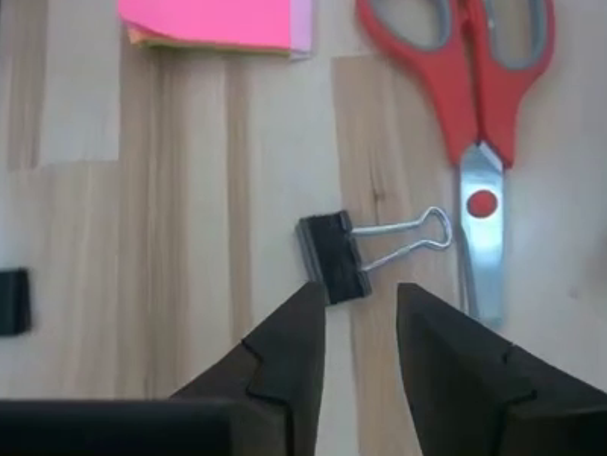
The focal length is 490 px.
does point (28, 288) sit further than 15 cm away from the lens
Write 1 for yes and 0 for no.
1
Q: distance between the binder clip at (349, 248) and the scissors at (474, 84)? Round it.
About 8 cm, straight-line.
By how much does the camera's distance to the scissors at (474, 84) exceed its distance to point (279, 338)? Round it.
12 cm more distance.
